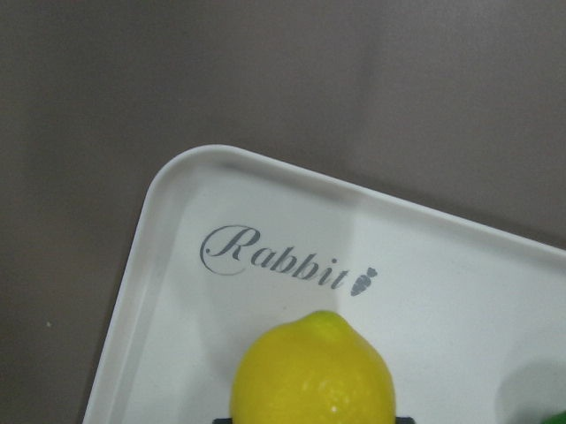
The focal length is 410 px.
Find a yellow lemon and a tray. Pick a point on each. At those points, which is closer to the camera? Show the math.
Yellow lemon: at (311, 371), depth ≈ 13.8 cm
Tray: at (250, 242), depth ≈ 20.6 cm
Compare the depths: 13.8 < 20.6
Answer: yellow lemon
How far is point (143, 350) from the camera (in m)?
0.211
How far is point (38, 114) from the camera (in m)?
0.201
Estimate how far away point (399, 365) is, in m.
0.212
